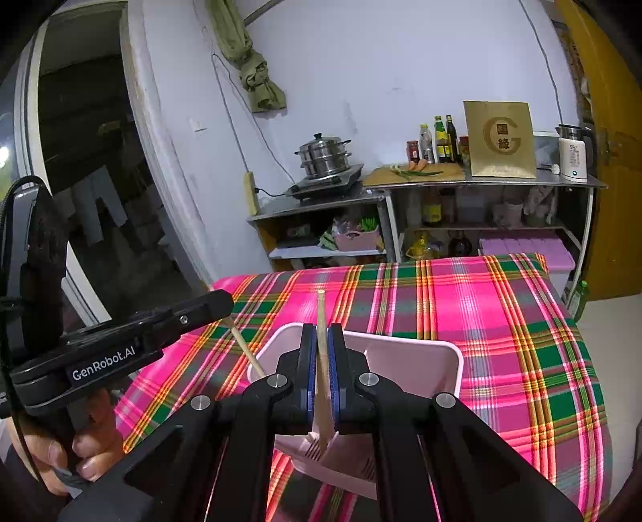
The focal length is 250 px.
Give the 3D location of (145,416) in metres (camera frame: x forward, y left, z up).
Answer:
(0.291, 0.302, -0.254)

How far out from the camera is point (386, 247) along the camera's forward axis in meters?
1.10

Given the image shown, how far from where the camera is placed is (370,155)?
1300 mm

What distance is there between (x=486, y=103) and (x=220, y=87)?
1277 millimetres

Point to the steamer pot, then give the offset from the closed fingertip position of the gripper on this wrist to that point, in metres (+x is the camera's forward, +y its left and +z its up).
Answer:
[325, 155], offset (0.977, -0.028, 0.584)

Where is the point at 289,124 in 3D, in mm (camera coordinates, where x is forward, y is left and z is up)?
(1366, 188, 916)

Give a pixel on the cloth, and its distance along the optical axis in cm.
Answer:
(502, 321), 27.8 cm

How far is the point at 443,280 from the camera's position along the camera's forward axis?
398 mm

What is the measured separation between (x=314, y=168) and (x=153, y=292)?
2.44 m

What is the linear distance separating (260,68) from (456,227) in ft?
4.81

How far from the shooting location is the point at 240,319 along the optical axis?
0.47 m

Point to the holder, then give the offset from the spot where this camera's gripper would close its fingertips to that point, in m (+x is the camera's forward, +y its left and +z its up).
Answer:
[421,357], offset (0.025, -0.070, -0.025)

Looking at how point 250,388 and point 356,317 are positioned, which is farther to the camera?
point 356,317

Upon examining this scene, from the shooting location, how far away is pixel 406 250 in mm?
1276

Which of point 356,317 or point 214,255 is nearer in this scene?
point 356,317

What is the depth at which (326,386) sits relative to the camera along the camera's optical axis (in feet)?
0.35

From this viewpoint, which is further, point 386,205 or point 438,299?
point 386,205

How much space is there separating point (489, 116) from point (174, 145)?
1.29 metres

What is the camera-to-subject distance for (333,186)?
1042 millimetres

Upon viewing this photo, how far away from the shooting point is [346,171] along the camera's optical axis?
1.13 metres
